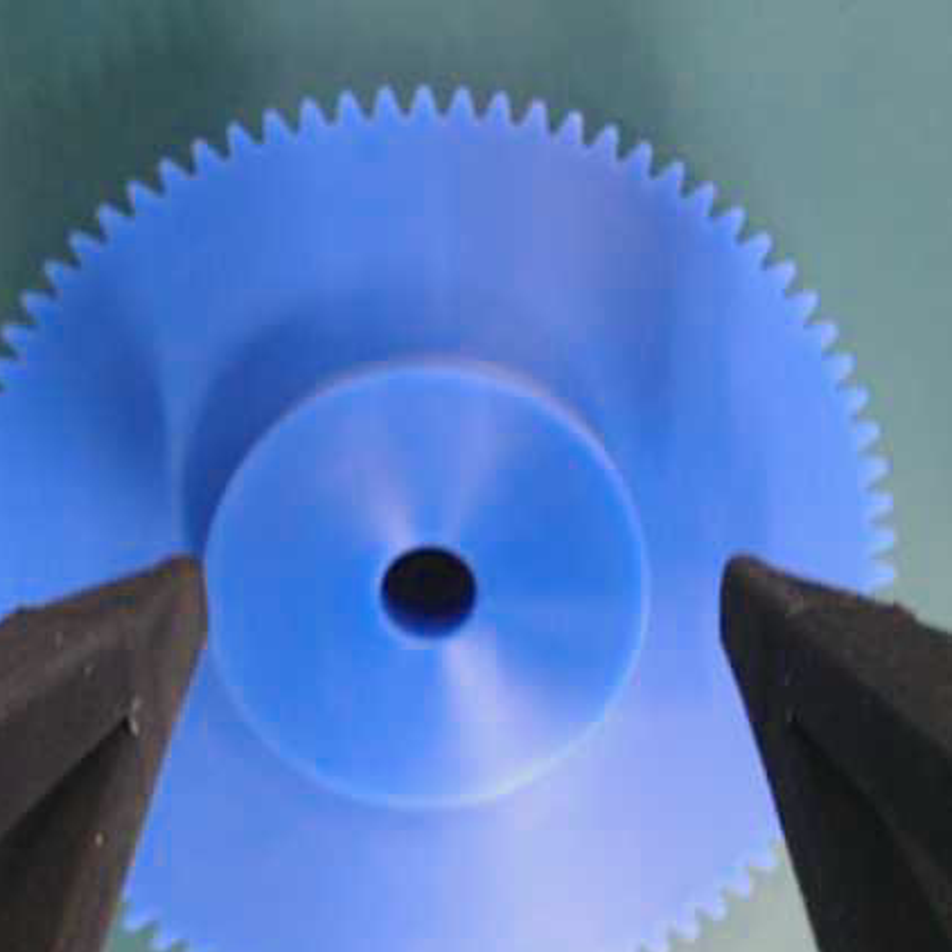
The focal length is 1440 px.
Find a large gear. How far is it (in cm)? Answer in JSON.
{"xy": [420, 565], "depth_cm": 19.4}
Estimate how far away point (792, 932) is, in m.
0.22
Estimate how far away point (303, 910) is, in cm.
20.4
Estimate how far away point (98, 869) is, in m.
0.13
